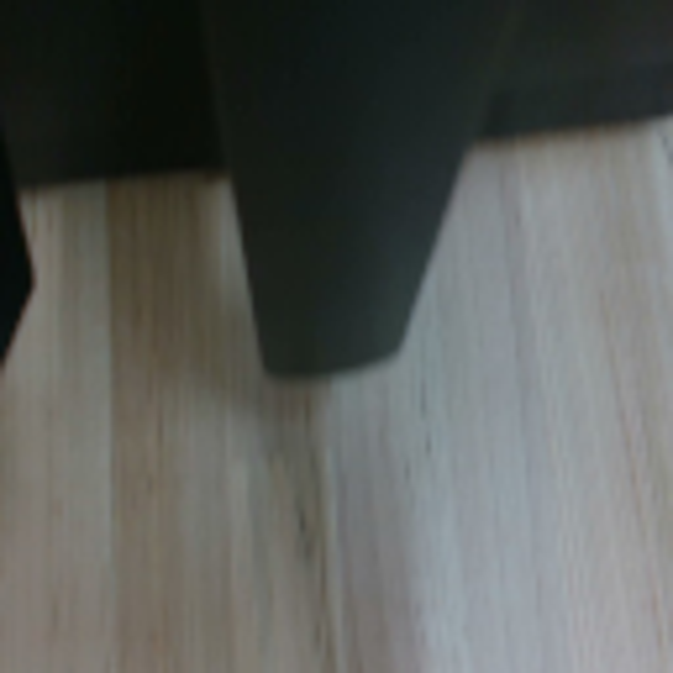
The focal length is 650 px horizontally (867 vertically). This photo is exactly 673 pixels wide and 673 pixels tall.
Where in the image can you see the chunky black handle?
(344, 212)

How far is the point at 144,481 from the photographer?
0.697 feet

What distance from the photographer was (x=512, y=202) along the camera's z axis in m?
0.23

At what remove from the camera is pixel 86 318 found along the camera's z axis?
0.22 meters

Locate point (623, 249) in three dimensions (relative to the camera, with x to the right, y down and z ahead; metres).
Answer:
(0.102, -0.023, 0.233)

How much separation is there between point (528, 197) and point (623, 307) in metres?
0.04

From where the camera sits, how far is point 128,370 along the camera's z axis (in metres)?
0.22

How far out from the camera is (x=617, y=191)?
237mm

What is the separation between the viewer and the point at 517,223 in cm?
23.3

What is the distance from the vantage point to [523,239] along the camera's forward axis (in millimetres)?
233

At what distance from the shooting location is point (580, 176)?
237mm

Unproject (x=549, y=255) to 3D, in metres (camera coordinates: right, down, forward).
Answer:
(0.075, -0.021, 0.231)
